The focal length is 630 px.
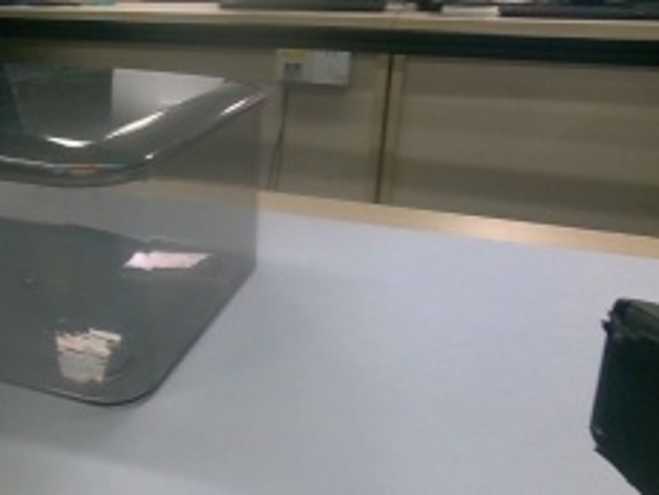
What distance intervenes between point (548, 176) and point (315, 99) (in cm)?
56.4

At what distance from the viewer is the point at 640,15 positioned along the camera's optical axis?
57.25 inches

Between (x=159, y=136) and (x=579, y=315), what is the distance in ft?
0.77

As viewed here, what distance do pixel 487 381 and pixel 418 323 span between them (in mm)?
51

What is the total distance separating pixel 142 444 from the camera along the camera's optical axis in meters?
0.23

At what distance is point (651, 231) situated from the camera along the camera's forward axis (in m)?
1.53

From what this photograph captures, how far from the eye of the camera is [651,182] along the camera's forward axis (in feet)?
4.86

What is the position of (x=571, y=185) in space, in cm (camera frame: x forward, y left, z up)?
(152.1, -53.8, 13.8)

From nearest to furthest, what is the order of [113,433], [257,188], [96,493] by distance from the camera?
1. [96,493]
2. [113,433]
3. [257,188]

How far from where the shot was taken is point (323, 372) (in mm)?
279

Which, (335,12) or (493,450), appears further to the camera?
(335,12)

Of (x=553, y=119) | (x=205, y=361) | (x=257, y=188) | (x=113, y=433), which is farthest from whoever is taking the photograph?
(x=553, y=119)

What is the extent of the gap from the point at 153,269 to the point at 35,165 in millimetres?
58

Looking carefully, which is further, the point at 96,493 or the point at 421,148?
the point at 421,148

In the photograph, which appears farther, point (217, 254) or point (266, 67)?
point (266, 67)

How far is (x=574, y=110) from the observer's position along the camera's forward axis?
1.45 meters

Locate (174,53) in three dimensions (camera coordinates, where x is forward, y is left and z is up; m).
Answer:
(1.532, 0.389, 0.483)

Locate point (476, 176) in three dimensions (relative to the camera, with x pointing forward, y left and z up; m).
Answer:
(1.555, -0.337, 0.165)

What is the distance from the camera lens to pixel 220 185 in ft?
0.95

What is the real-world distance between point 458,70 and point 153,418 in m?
1.35

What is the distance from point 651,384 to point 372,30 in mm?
1121

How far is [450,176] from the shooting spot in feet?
5.14

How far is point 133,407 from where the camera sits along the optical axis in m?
0.24
